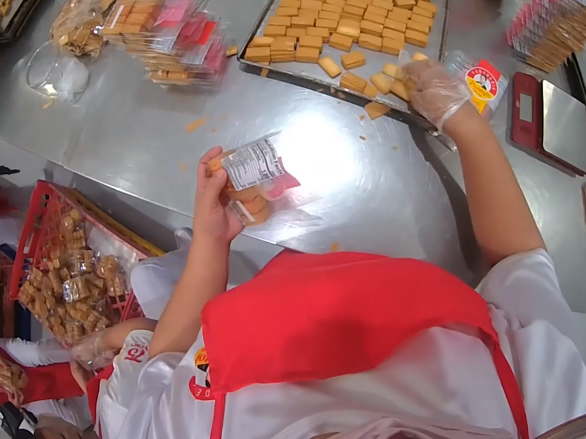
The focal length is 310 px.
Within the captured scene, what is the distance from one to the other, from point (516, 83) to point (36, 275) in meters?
1.927

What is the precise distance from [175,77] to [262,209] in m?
0.253

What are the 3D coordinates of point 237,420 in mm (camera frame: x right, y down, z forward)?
(-41, 148, 187)

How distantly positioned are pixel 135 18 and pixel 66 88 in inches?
12.90

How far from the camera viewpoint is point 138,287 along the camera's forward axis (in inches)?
33.13

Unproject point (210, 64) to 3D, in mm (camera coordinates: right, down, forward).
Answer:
(-125, -227, 401)

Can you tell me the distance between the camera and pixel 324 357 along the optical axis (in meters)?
0.221

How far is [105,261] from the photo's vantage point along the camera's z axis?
106.4 centimetres

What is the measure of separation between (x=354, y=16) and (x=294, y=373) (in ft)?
1.689

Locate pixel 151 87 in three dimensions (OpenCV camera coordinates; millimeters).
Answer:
(-262, -236, 481)

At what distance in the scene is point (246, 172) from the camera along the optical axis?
14.04 inches

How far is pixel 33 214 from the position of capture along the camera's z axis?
122.9 cm

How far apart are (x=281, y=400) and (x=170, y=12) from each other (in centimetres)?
43.2

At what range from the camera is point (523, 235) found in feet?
0.995

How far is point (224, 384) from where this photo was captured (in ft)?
0.705

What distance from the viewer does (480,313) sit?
22.3 cm

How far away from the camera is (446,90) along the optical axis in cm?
33.1
